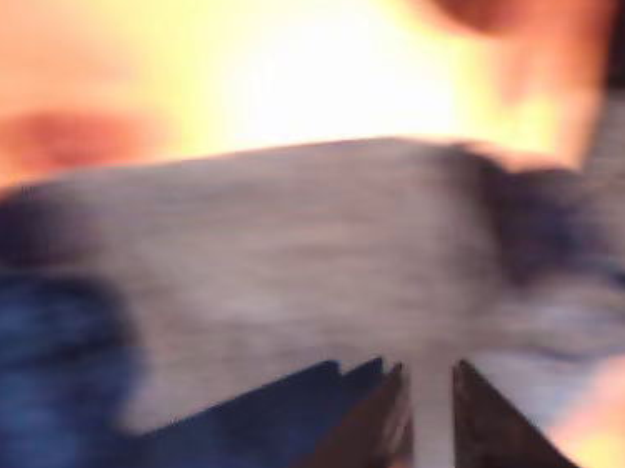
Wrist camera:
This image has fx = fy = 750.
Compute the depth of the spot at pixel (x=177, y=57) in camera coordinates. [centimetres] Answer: 17.1
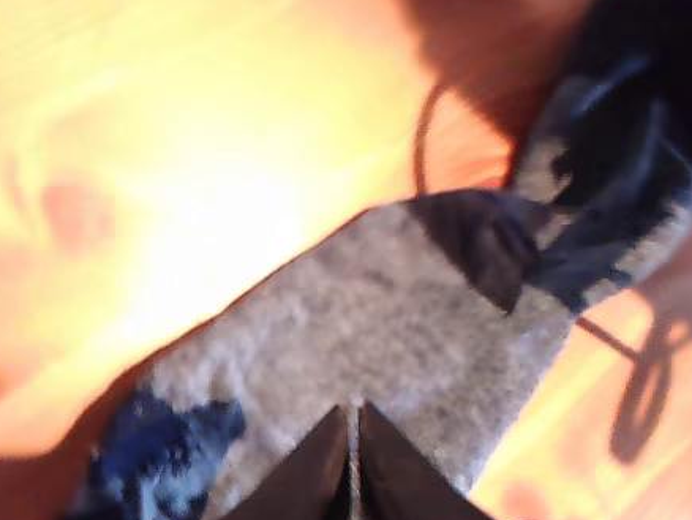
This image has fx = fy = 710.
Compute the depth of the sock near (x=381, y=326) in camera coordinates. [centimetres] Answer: 19.1
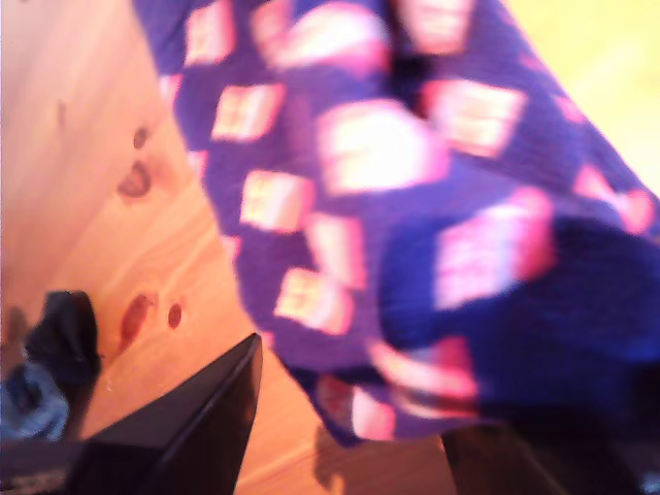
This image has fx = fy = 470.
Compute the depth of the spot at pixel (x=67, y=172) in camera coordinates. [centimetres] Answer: 34.4
